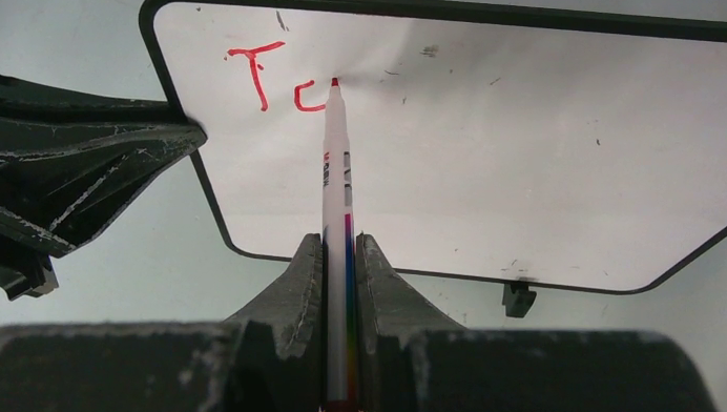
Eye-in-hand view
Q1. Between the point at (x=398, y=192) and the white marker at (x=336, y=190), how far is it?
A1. Best guess: 11.0 cm.

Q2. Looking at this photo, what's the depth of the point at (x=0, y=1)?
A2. That's 33.9 cm.

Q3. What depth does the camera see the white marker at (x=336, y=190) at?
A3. It's 14.9 cm away.

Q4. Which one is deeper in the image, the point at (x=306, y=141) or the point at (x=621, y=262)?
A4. The point at (x=621, y=262) is the more distant one.

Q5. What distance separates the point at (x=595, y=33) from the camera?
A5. Looks like 16.3 cm.

